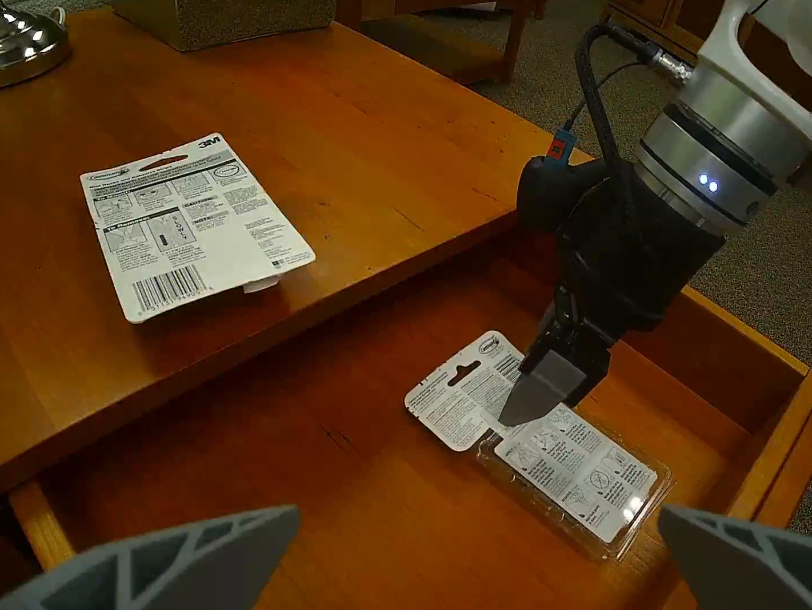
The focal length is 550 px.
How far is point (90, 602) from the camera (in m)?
0.070
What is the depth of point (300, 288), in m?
0.319
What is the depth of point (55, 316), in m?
0.270
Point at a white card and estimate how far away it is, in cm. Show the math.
Pixel: (187, 226)
Endpoints: (103, 253), (271, 200)
Apparent size = √((271 − 103)² + (253 − 200)²) = 176 px
Actual size ≈ 9.8 cm
Depth = focal length × actual size ÷ apparent size = 550 × 9.8 ÷ 176 = 30.6 cm
